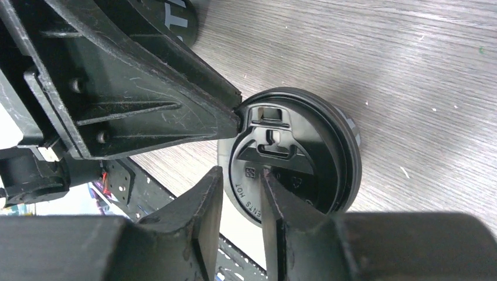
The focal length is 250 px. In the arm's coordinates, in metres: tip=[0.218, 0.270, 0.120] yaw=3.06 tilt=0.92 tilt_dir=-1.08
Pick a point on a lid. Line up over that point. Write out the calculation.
Lid: pixel (297, 140)
Going straight down, the gripper lands at: (246, 172)
Offset right in the picture: about 0.033 m
Offset up in the picture: about 0.022 m
Picture right, in the arm's axes = (cos(yaw), sin(yaw)) = (cos(3.06), sin(3.06)) = (-0.997, 0.082)
Picture up, in the arm's axes = (-sin(yaw), cos(yaw)) = (-0.082, -0.997)
Move = offset right * picture right + offset up * picture up = 0.033 * (-0.997, 0.082) + 0.022 * (-0.082, -0.997) = (-0.035, -0.019) m
New position = tip + move = (0.218, 0.270) + (-0.035, -0.019) = (0.183, 0.251) m
Length of the move = sqrt((-0.035)^2 + (-0.019)^2) = 0.040 m
Lined up before moving (within 0.02 m)? 0.040 >= 0.02, so no
